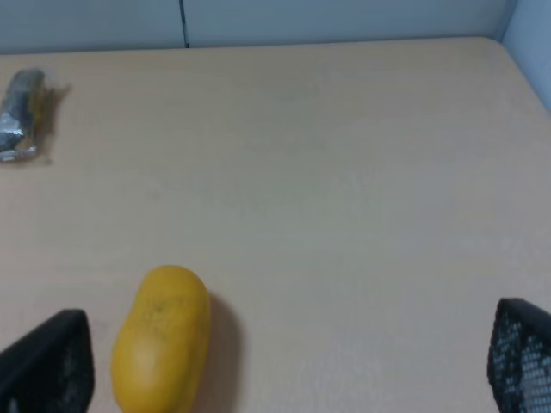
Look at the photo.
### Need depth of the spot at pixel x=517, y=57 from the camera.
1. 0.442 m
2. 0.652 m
2.

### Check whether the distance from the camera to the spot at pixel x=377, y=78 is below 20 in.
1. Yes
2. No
2.

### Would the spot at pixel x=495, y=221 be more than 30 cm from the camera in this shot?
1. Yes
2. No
1.

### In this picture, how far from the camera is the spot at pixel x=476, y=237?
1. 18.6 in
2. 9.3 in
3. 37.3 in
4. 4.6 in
1.

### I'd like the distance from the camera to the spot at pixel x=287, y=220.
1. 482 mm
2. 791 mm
1.

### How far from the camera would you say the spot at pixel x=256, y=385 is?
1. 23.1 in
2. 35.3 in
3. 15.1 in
3.

